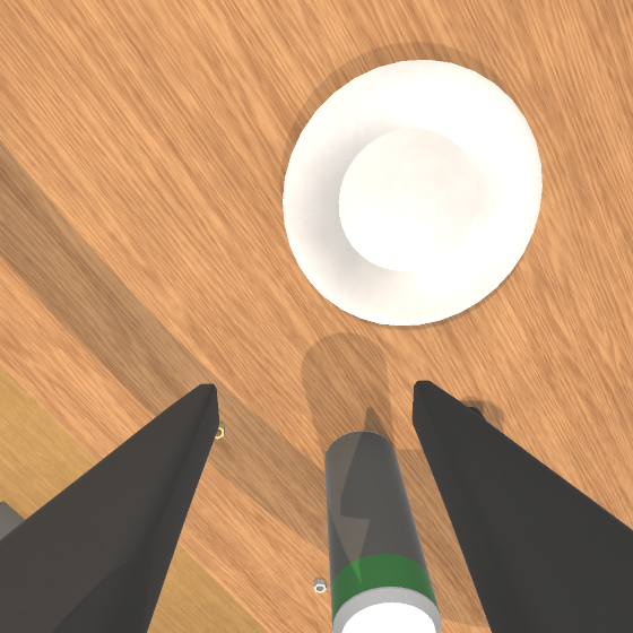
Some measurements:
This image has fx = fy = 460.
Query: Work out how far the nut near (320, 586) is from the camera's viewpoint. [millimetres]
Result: 393 mm.
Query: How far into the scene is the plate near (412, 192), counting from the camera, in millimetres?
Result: It's about 275 mm away.
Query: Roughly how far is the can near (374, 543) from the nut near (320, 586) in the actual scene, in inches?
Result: I get 7.5 in.
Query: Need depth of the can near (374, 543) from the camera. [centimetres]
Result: About 24.1 cm.
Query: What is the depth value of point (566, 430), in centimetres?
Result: Looks like 34.1 cm.
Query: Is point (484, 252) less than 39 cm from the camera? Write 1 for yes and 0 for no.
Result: 1
